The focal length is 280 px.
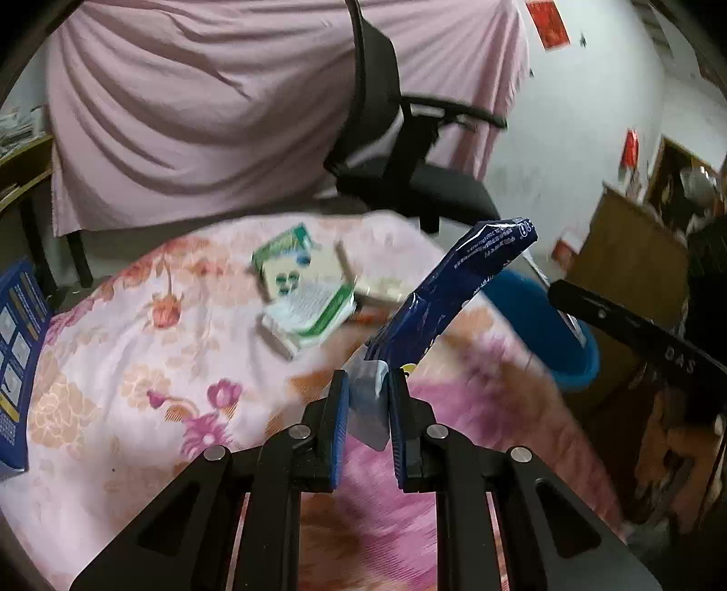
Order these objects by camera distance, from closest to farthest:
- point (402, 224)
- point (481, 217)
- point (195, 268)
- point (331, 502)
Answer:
point (331, 502) < point (195, 268) < point (402, 224) < point (481, 217)

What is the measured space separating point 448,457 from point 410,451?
11mm

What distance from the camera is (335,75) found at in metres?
0.691

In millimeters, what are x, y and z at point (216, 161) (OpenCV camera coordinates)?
(-493, -483, 740)

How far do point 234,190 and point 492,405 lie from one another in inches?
38.72

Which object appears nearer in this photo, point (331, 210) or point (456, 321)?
point (456, 321)

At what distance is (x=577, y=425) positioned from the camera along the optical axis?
0.159 meters

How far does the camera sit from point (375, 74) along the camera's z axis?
0.494 metres

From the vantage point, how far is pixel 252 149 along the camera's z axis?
0.772 meters

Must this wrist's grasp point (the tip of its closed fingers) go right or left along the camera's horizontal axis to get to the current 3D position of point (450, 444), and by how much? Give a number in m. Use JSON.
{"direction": "right", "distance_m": 0.025}

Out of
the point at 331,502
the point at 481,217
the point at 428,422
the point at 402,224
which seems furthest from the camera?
the point at 481,217

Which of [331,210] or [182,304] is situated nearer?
[182,304]

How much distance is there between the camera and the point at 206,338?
171 mm

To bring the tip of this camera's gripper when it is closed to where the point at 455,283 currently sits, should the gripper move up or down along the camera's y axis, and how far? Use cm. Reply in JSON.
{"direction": "up", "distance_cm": 4.6}

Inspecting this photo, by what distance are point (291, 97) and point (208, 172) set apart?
0.373 metres

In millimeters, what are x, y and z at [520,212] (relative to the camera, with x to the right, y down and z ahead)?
(977, -591, 1491)

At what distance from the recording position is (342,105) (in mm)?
769

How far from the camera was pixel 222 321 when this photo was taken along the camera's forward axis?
0.185 m

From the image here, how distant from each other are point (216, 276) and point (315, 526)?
0.665 ft

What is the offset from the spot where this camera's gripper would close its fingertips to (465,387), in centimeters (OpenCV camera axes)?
(6.7, 1.9, 4.2)

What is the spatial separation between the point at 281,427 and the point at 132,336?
5.18 inches

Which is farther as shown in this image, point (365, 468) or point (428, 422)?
point (365, 468)

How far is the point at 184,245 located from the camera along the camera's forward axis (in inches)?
9.21

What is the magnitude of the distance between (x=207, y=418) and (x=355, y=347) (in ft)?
0.354

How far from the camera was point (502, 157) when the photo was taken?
119.0cm

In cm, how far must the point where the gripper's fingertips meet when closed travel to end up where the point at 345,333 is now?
7.3

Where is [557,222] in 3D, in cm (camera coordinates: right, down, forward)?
(146.4, -64.2, 168.3)
